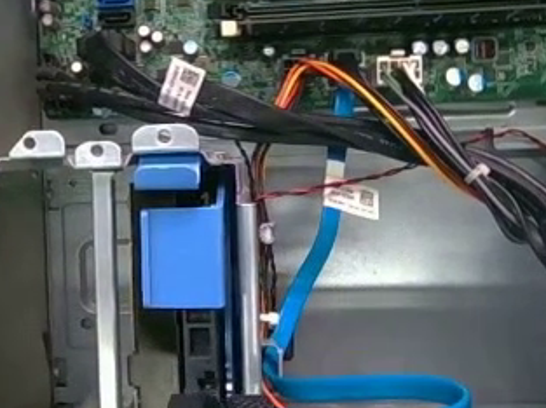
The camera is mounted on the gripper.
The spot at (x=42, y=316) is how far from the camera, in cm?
31.9 centimeters
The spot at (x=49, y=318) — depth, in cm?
33.4 centimeters
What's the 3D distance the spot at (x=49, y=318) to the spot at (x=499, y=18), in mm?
249 millimeters
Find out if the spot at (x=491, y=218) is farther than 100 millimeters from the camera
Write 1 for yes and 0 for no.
1
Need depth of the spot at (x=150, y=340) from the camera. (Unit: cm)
18.7 centimeters
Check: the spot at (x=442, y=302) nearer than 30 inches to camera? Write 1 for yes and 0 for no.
1
